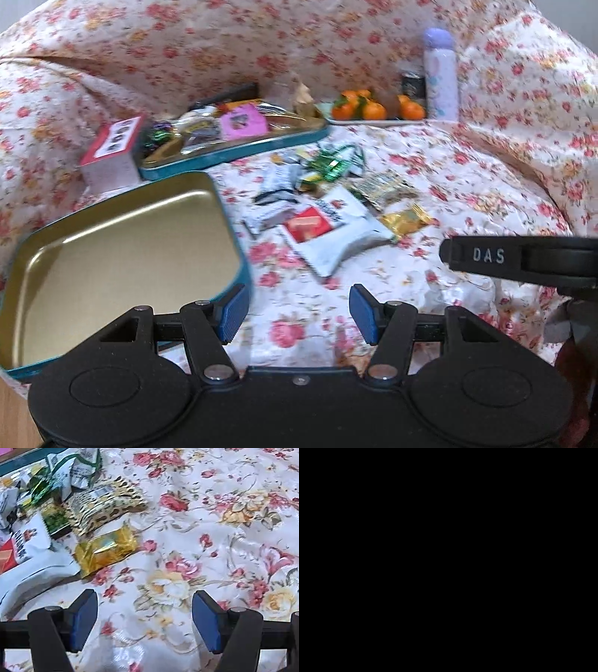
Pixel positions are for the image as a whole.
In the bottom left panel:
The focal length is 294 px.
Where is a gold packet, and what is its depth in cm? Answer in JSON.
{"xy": [105, 551], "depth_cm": 22.6}
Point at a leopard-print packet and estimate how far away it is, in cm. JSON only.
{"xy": [105, 501], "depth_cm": 26.1}
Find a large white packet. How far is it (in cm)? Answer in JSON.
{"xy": [31, 564], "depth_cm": 22.2}
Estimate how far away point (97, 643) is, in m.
0.18
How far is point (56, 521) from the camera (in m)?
0.27
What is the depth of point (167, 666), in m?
0.16
